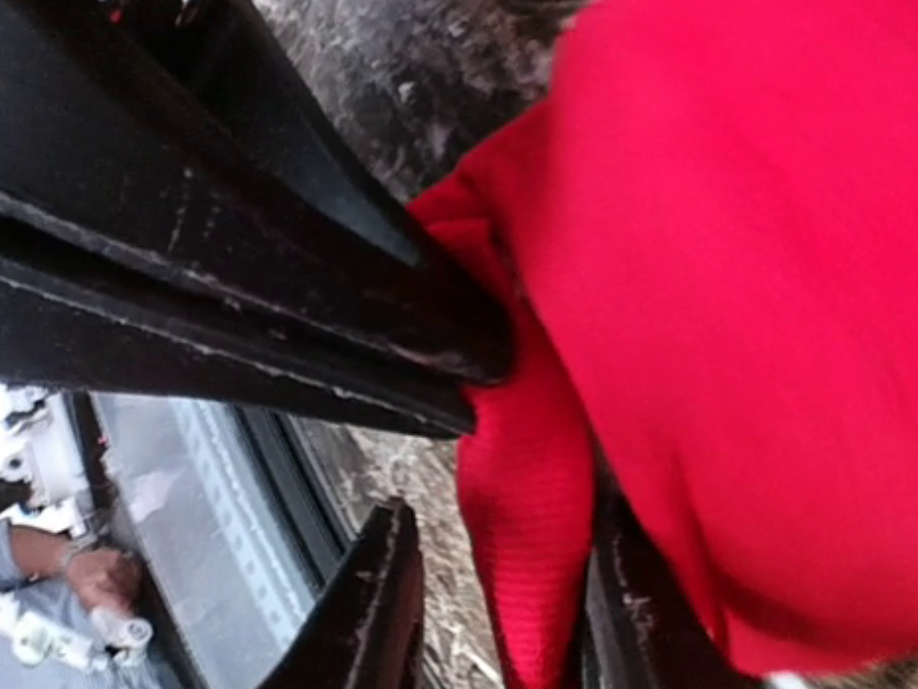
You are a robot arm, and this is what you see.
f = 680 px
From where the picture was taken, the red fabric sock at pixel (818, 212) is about 5.9 centimetres away.
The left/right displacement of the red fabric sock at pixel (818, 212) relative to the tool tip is 2.9 centimetres to the right.
